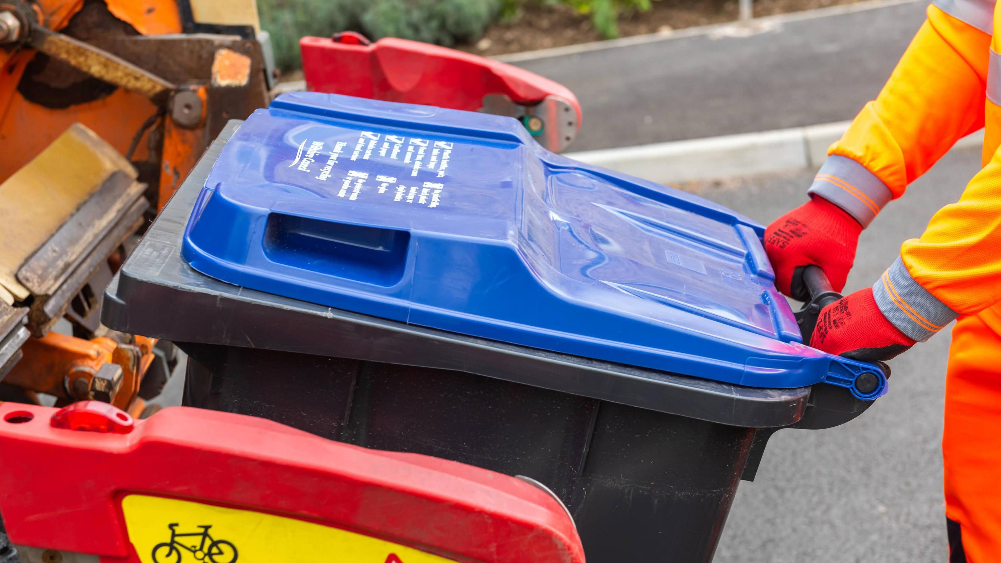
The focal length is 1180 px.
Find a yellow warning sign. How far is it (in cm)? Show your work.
Position in the image: (245, 537)
Opposite edges: (125, 525), (446, 561)
Size in pixels = √((446 − 125)² + (561 − 525)²) = 323 px
Physical size ≈ 25.7 cm
Depth = focal length × physical size ÷ size in pixels = 1180 × 25.7 ÷ 323 = 93.9 cm
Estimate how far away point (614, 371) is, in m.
1.026
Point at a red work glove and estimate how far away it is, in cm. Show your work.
Position in the image: (812, 244)
Opposite edges: (775, 274), (851, 215)
Size in pixels = √((851 − 775)² + (274 − 215)²) = 96 px
Physical size ≈ 10.3 cm
Depth = focal length × physical size ÷ size in pixels = 1180 × 10.3 ÷ 96 = 126.6 cm
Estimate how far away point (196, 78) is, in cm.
146.4
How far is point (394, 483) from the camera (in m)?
0.916
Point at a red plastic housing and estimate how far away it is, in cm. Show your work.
Position in the image: (427, 76)
Opposite edges: (303, 56), (580, 104)
Size in pixels = √((580 − 303)² + (104 − 56)²) = 281 px
Physical size ≈ 35.1 cm
Depth = focal length × physical size ÷ size in pixels = 1180 × 35.1 ÷ 281 = 147.4 cm
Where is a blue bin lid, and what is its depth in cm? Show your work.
Position in the image: (493, 243)
Opposite edges: (212, 172), (868, 368)
Size in pixels = √((868 − 212)² + (368 − 172)²) = 685 px
Physical size ≈ 62.3 cm
Depth = focal length × physical size ÷ size in pixels = 1180 × 62.3 ÷ 685 = 107.3 cm
